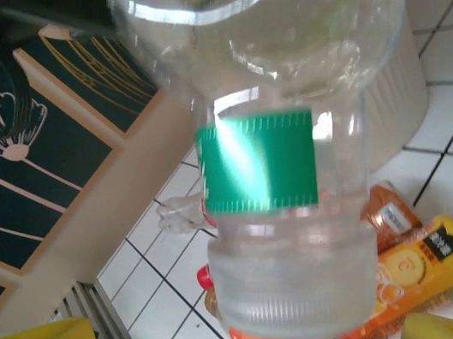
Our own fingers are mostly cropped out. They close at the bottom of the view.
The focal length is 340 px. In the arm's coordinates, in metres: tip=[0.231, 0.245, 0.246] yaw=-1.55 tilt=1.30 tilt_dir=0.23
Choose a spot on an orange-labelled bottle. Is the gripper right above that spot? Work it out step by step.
Orange-labelled bottle: pixel (420, 266)
Where the gripper would land: below the picture
Error right in the picture ≈ 0.033 m
Error up in the picture ≈ 0.103 m
Picture right, in the arm's axes = (cos(yaw), sin(yaw)) = (cos(-1.55), sin(-1.55)) = (0.021, -1.000)
Picture up, in the arm's axes = (-sin(yaw), cos(yaw)) = (1.000, 0.021)
Move = error right × picture right + error up × picture up = 0.033 × (0.021, -1.000) + 0.103 × (1.000, 0.021) = (0.104, -0.031) m
New position = tip + move = (0.231, 0.245) + (0.104, -0.031) = (0.335, 0.214) m
Distance to move = √(0.104² + (-0.031)²) = 0.109 m
Lined up (within 0.02 m)? 0.109 ≥ 0.02, so no
